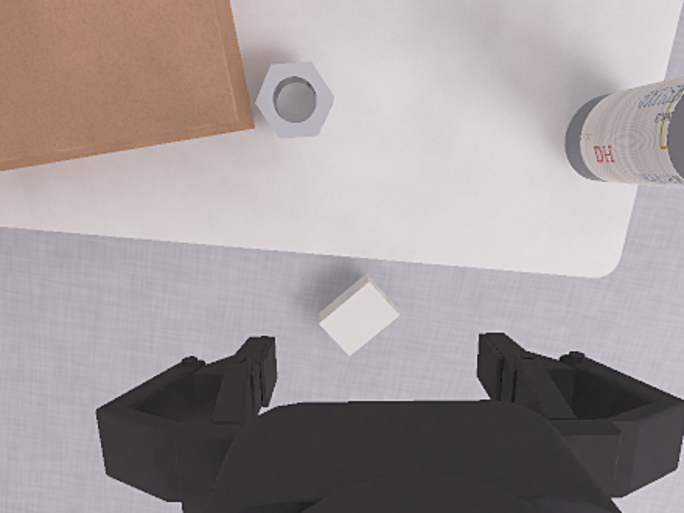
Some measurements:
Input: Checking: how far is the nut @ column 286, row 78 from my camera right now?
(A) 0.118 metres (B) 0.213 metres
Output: (B) 0.213 metres
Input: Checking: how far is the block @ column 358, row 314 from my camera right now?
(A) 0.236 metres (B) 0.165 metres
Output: (A) 0.236 metres
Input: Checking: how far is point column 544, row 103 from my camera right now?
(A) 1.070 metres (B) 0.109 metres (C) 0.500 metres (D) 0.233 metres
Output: (D) 0.233 metres
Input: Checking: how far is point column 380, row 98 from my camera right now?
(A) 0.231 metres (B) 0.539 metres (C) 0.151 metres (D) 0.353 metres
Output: (A) 0.231 metres
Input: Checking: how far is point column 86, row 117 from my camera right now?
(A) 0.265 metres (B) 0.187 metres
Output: (B) 0.187 metres
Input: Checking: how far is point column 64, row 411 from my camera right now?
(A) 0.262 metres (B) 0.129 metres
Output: (A) 0.262 metres
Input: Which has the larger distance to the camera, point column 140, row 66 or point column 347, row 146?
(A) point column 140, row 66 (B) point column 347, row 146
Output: (B) point column 347, row 146
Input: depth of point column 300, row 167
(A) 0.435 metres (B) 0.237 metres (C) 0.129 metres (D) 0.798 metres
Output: (B) 0.237 metres
